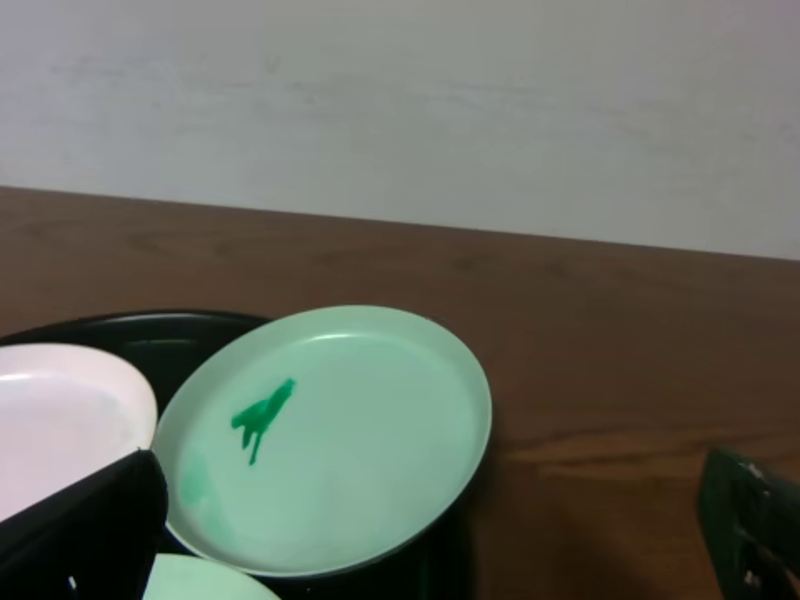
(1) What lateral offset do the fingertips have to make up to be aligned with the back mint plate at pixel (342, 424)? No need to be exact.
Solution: Left 5 cm.
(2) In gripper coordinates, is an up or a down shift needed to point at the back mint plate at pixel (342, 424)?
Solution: Down.
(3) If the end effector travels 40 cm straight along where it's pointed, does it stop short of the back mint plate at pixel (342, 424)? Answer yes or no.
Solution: No.
